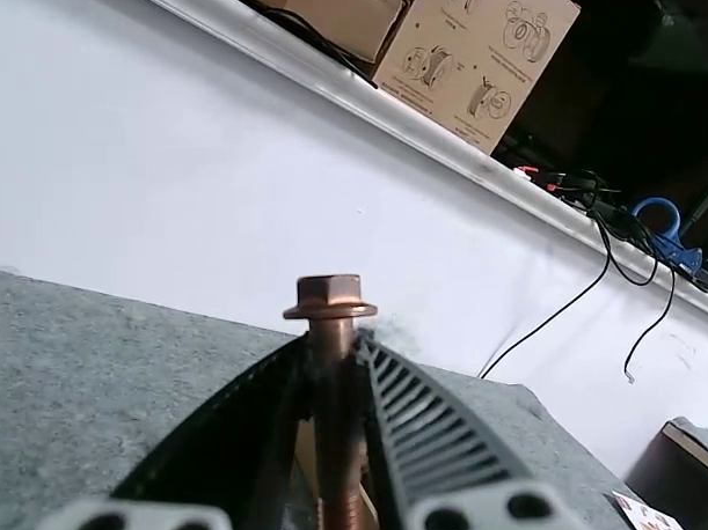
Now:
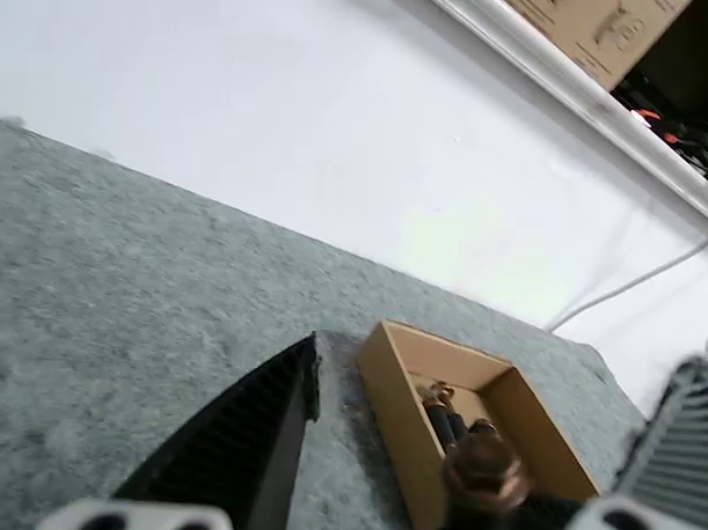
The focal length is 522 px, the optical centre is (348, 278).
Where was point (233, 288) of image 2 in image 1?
[152, 385]
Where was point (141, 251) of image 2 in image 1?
[51, 362]
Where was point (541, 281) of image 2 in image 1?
[465, 331]
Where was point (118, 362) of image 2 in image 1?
[27, 483]
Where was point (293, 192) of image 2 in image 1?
[211, 279]
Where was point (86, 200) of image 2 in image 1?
out of view
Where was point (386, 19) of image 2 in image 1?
[277, 112]
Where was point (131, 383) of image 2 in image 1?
[41, 504]
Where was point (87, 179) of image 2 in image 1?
out of view
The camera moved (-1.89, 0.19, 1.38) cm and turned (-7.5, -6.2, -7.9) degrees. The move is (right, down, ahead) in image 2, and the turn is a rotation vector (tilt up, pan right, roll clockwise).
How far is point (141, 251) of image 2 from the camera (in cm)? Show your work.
In image 1: (51, 362)
Lens distortion: small
Without the rotation = (51, 362) rotated by (7.5, 6.2, 7.9) degrees = (120, 255)
Shift in x = 120 - 141 = -21 px
Pixels from centre = 120 - 348 = -228 px
Depth = (focal length * move right - pixels from centre * move ahead) / shift = (522 * (-1.89) - (-228) * 1.38) / (-21) = (-986.58 - (-314.64)) / (-21) = -671.94 / (-21) = 32.0 cm
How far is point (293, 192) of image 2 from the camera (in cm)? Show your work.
In image 1: (211, 279)
Lens distortion: small
Without the rotation = (211, 279) rotated by (7.5, 6.2, 7.9) degrees = (275, 196)
Shift in x = 275 - 293 = -18 px
Pixels from centre = 275 - 348 = -73 px
Depth = (focal length * move right - pixels from centre * move ahead) / shift = (522 * (-1.89) - (-73) * 1.38) / (-18) = (-986.58 - (-100.74)) / (-18) = -885.84 / (-18) = 49.2 cm
